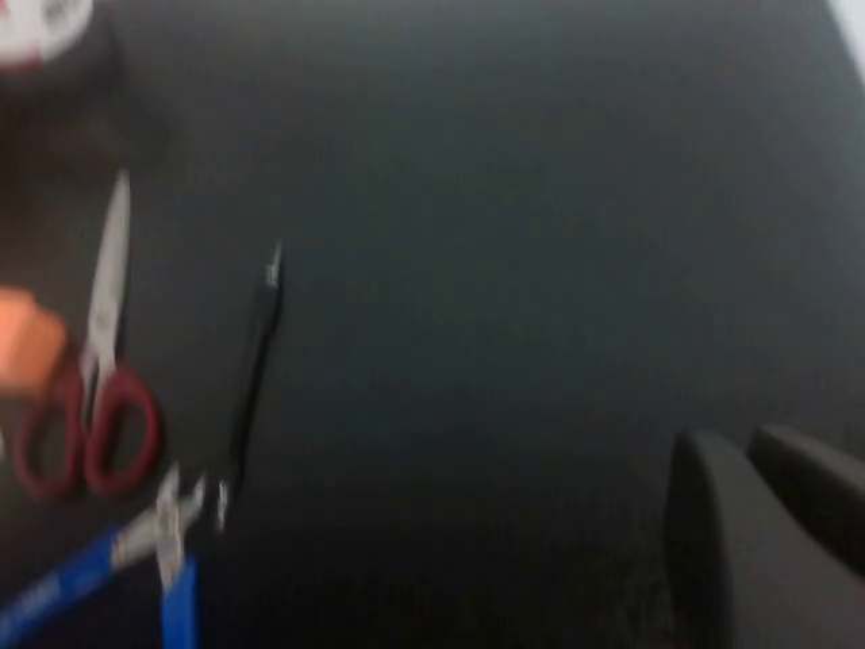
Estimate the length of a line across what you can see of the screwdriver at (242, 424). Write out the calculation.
Actual size ≈ 14.2 cm
Edge pixels: (221, 531), (280, 240)
Apparent size = √((280 - 221)² + (531 - 240)²) = 297 px
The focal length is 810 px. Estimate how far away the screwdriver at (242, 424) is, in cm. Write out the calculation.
Depth = focal length × actual size / apparent size = 810 × 14.2 / 297 = 38.7 cm
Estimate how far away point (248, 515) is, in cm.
34.1
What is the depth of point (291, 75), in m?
0.453
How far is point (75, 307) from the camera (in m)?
0.385
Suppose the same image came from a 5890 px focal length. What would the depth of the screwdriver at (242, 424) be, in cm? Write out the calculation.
Depth = focal length × actual size / apparent size = 5890 × 14.2 / 297 = 281.6 cm
